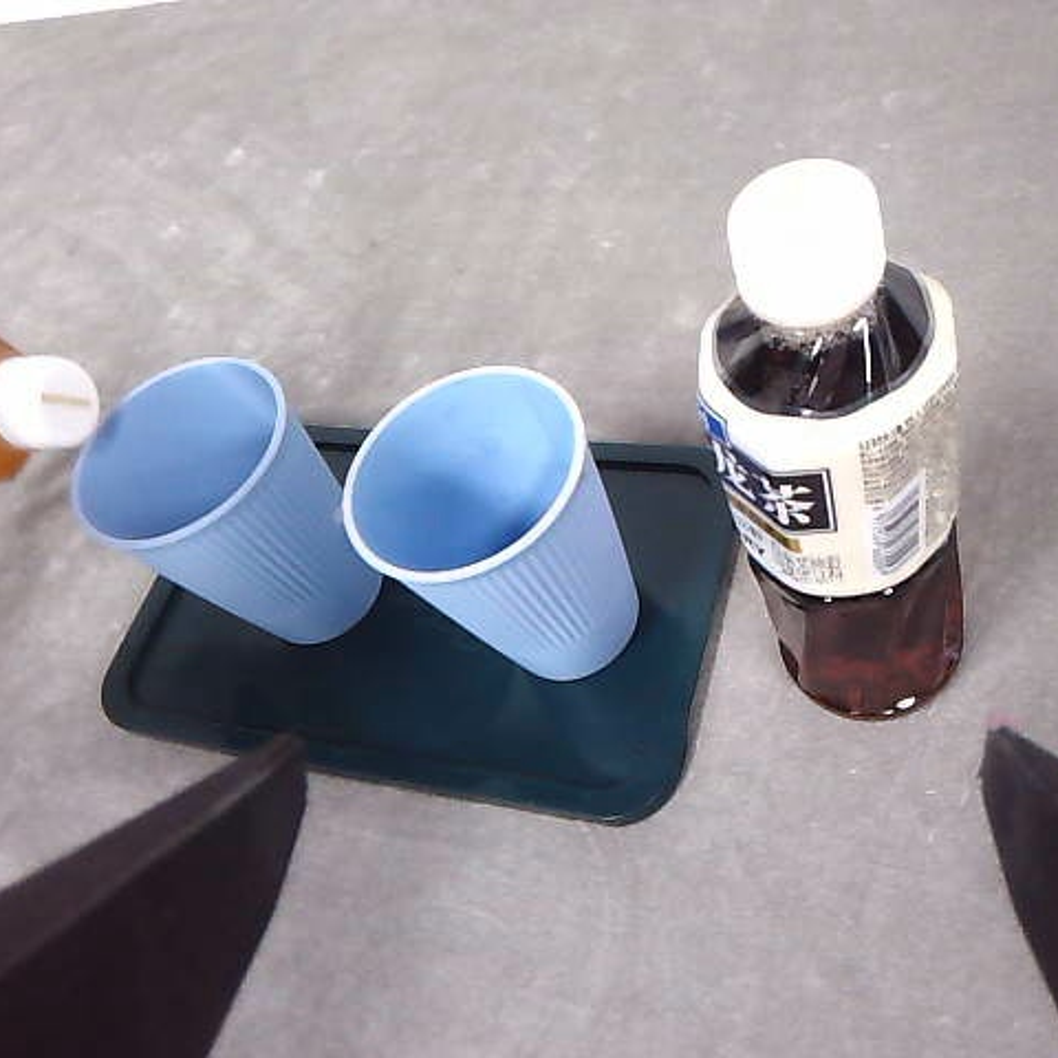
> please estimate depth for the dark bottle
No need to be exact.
Approximately 22 centimetres.
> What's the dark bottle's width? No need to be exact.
Approximately 6 centimetres.
